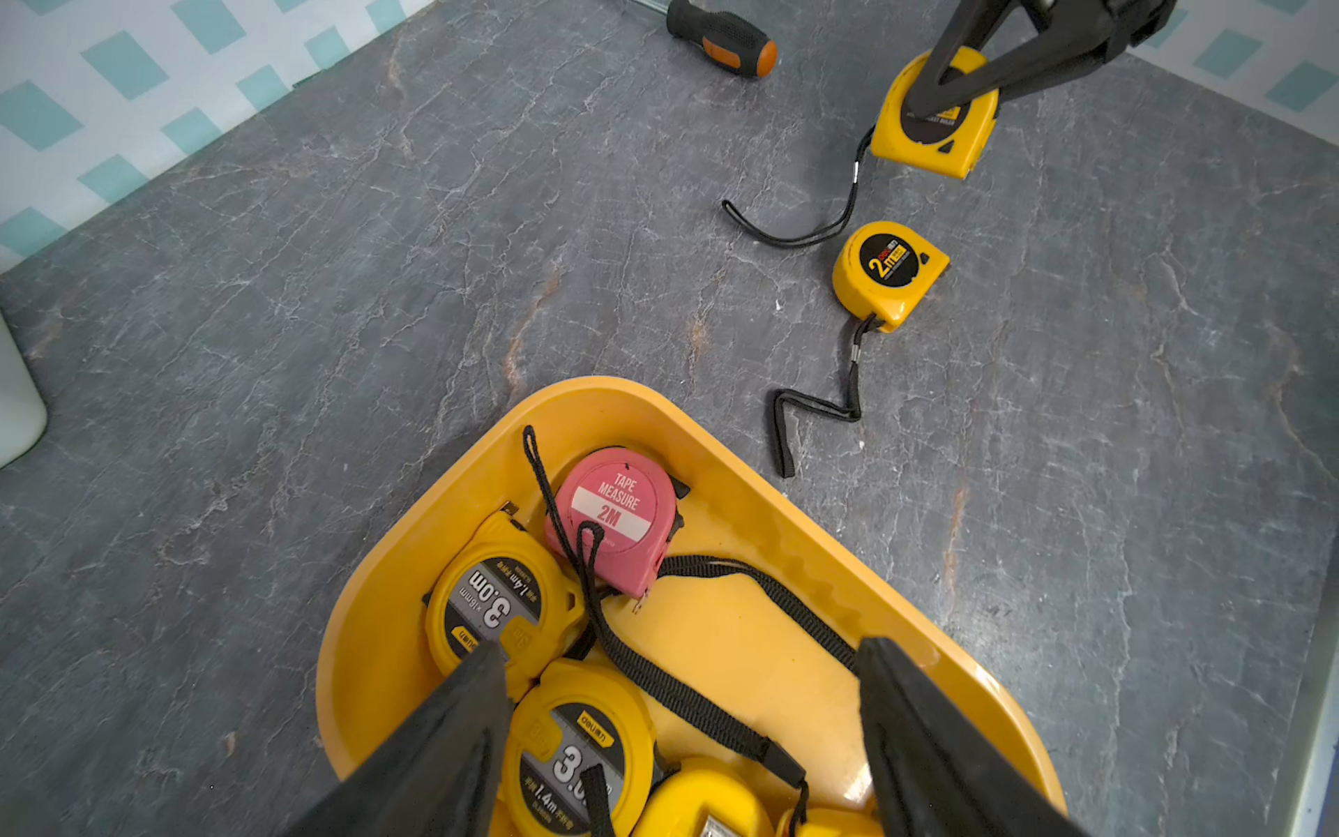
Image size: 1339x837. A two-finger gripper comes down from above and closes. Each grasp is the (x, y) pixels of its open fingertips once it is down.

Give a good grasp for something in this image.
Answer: [[804, 259], [925, 347]]

